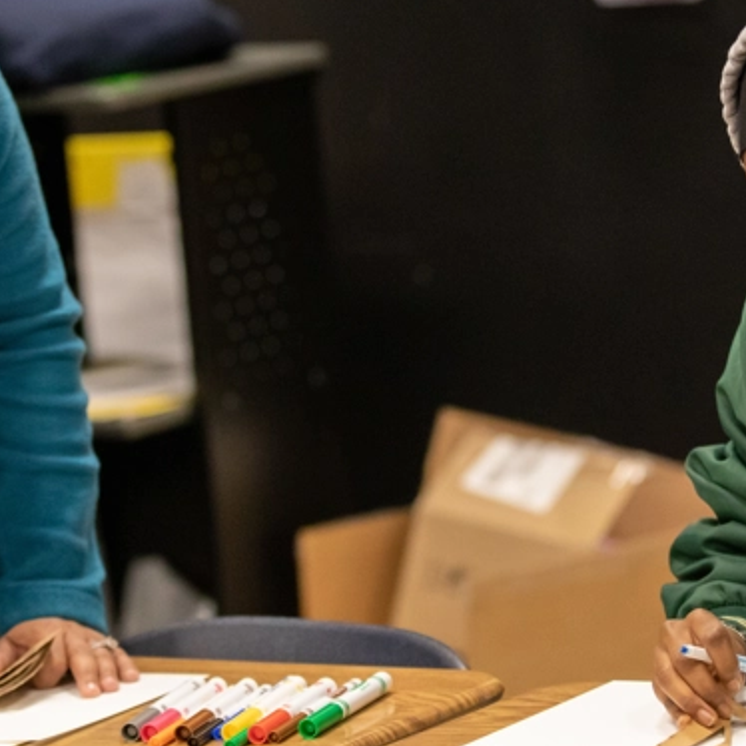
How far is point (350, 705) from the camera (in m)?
3.563
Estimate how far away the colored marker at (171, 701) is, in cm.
360.6
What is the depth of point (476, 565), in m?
5.024
